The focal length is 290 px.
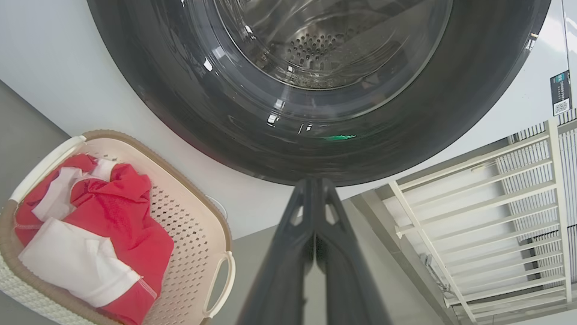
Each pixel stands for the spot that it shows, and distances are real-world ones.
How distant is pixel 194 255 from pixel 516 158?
171.5 cm

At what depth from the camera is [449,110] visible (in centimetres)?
36.6

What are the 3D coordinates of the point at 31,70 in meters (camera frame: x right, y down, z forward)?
(-0.374, -0.134, 0.439)

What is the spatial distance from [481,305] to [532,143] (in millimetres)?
1615

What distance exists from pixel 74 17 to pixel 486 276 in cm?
261.3

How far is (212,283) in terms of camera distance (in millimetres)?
508

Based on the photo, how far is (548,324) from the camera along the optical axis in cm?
208.5

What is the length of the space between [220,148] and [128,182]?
0.16 metres

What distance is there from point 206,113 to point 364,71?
0.762ft

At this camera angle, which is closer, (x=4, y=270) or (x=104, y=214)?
(x=4, y=270)

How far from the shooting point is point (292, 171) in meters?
0.46

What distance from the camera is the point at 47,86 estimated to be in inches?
17.83

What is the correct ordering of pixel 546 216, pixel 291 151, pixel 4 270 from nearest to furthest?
pixel 4 270
pixel 291 151
pixel 546 216

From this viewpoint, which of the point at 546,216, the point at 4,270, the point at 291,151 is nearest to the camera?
the point at 4,270

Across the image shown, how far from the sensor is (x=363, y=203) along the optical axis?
1685 millimetres

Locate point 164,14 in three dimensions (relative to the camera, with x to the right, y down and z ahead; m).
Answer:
(-0.146, -0.175, 0.352)

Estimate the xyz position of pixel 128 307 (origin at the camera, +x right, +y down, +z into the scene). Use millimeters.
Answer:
(-211, 194, 401)

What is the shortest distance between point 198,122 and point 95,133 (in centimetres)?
14.4

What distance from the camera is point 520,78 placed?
1.193 ft

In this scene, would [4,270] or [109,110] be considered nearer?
[4,270]

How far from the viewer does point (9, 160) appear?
0.45 metres

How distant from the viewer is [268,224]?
0.61 metres
